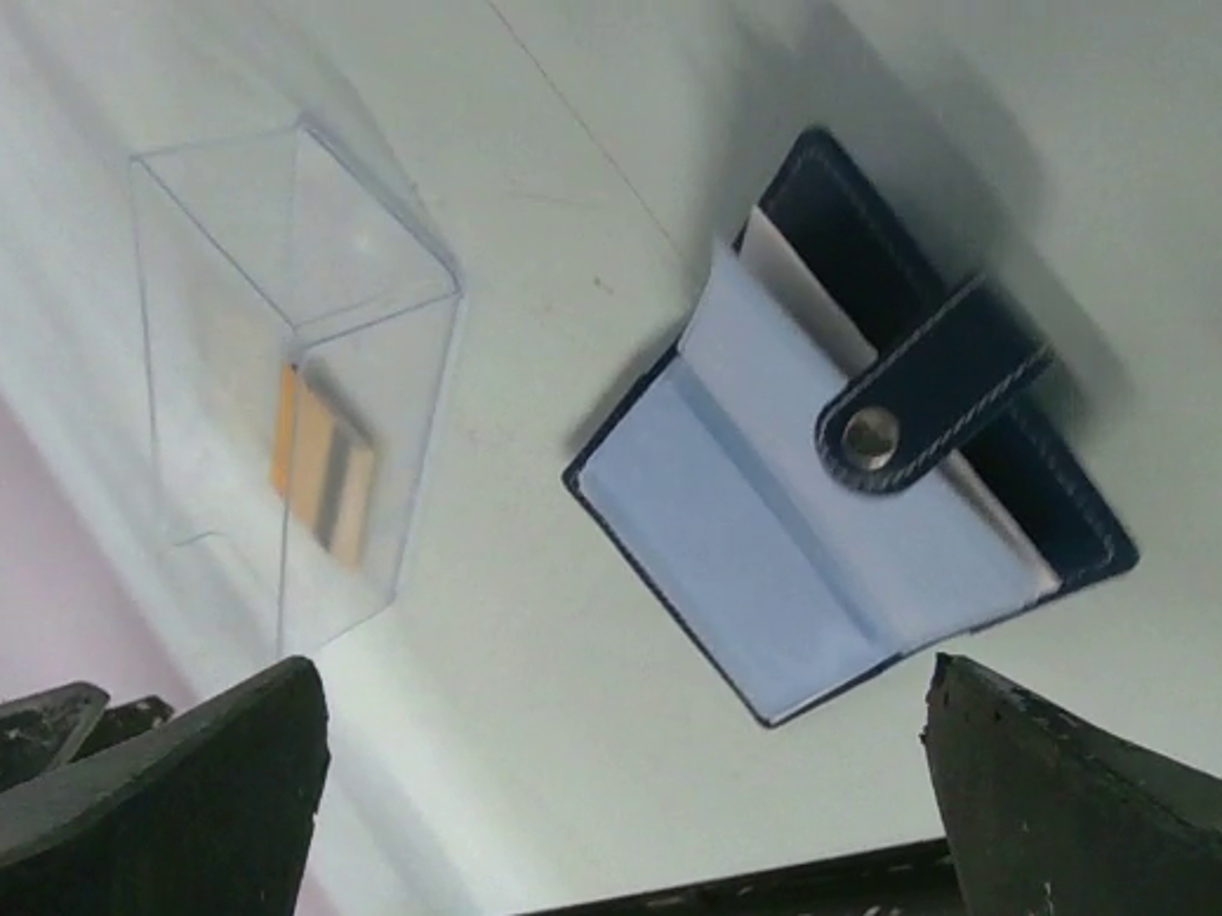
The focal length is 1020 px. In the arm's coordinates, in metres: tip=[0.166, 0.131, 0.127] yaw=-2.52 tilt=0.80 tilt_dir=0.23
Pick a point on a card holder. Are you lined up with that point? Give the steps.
Card holder: pixel (935, 403)
Where the gripper would land if lowered straight down: (919, 481)
Error right in the image ≈ 0.007 m
Error up in the image ≈ 0.023 m
Image right, in the arm's axes = (cos(yaw), sin(yaw)) = (cos(-2.52), sin(-2.52)) = (-0.813, -0.582)
Image up, in the arm's axes = (-sin(yaw), cos(yaw)) = (0.582, -0.813)
Move = error right × image right + error up × image up = 0.007 × (-0.813, -0.582) + 0.023 × (0.582, -0.813) = (0.008, -0.023) m
Goal = tip + move = (0.166, 0.131) + (0.008, -0.023) = (0.174, 0.108) m
Distance to move = √(0.008² + (-0.023)²) = 0.024 m
Lined up (within 0.02 m)? 0.024 ≥ 0.02, so no
